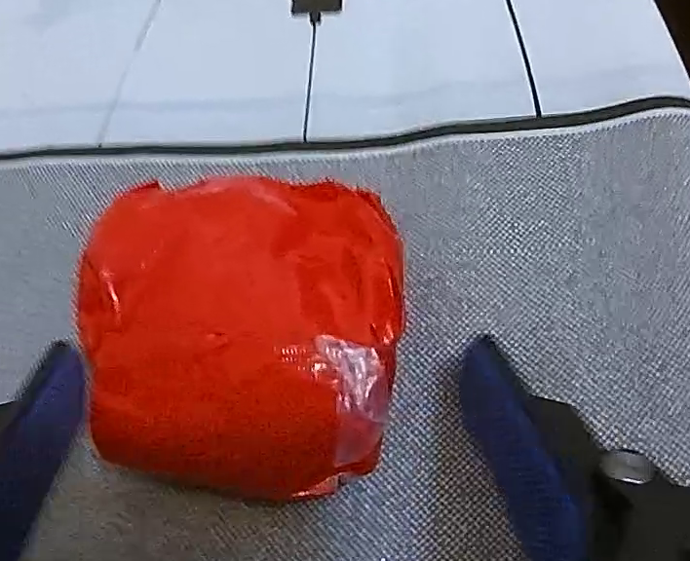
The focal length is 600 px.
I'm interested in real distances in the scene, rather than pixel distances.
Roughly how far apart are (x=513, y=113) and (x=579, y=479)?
11.0 centimetres

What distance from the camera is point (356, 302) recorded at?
112 mm

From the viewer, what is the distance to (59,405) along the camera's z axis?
9.8 cm

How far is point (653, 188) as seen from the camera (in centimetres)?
13.7

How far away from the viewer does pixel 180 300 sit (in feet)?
0.368

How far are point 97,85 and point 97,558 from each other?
15.6 centimetres

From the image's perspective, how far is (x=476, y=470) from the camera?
4.51 inches

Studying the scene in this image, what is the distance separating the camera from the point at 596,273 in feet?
0.427

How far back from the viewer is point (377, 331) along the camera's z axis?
110 millimetres

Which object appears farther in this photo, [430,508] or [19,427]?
[430,508]

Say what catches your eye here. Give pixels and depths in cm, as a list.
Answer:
- crumpled red plastic bag [243, 328]: 10.8 cm
- table [612, 242]: 13.3 cm

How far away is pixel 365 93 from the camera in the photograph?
17.0 centimetres

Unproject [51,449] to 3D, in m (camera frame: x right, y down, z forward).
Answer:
(-0.050, 0.031, 0.092)

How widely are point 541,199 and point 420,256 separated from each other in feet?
0.112

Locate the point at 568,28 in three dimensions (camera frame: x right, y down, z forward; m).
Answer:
(0.074, -0.078, 0.171)

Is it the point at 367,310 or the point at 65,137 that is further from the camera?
the point at 65,137

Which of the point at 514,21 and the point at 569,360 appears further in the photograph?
the point at 514,21
